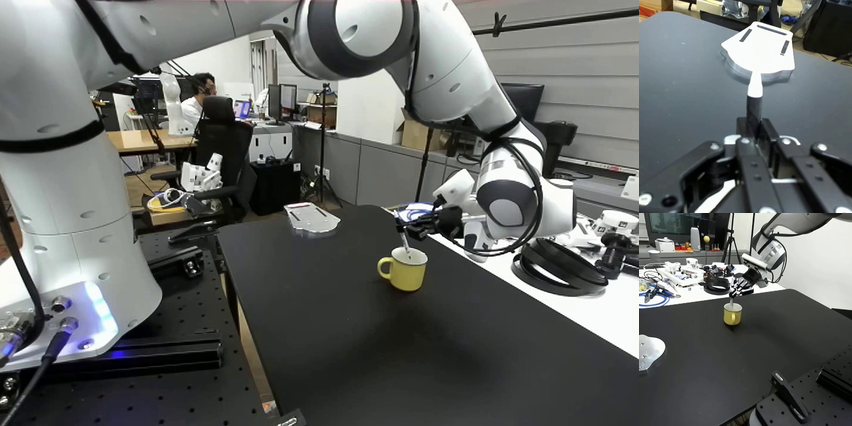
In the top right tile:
Q: What's the camera depth reading for the point at (759, 134)? Tell me briefly.
A: The point at (759, 134) sits about 16.7 centimeters away.
Q: The point at (832, 87) — depth? Tell me briefly.
A: 55.8 centimeters from the camera.
Q: So how far away from us is the point at (813, 44) in this picture? Tell me briefly.
A: 241.8 centimeters from the camera.
Q: Say the depth of the point at (829, 14). Tell me briefly.
A: The point at (829, 14) sits about 219.1 centimeters away.
